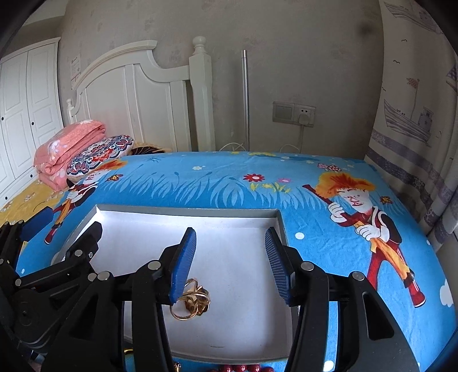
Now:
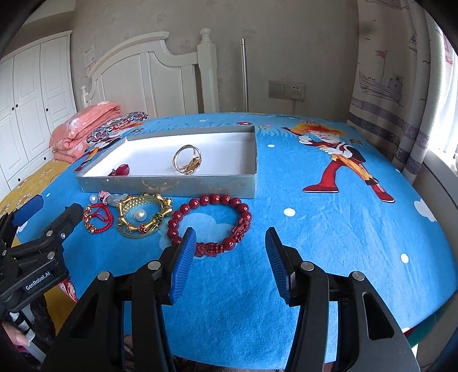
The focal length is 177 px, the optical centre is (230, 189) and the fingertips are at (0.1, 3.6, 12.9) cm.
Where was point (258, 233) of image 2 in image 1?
out of view
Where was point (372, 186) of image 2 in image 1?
[410, 287]
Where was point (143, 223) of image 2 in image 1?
out of view
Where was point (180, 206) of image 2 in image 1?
out of view
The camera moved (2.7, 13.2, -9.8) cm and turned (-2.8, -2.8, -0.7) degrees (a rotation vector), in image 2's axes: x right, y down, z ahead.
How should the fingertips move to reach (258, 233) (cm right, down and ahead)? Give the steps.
In image 1: out of view, so can't triangulate
Estimated depth ≈ 15.9 cm
Right of the camera ≈ 2.6 cm
Down from the camera ≈ 4.1 cm
Offset = (right, down, depth) - fingertips = (2.6, 4.1, 15.9) - (0.1, 3.6, 12.9) = (2.5, 0.5, 3.0) cm
If I closed now, would that point be between the fingertips? no
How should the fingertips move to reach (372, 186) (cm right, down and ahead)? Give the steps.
In image 1: (410, 287)
Lens distortion: too large to triangulate
Estimated depth ≈ 20.2 cm
Right of the camera ≈ 21.4 cm
Down from the camera ≈ -0.5 cm
Offset = (right, down, depth) - fingertips = (21.4, -0.5, 20.2) - (0.1, 3.6, 12.9) = (21.3, -4.1, 7.3) cm
If I closed now, would that point be between the fingertips? no
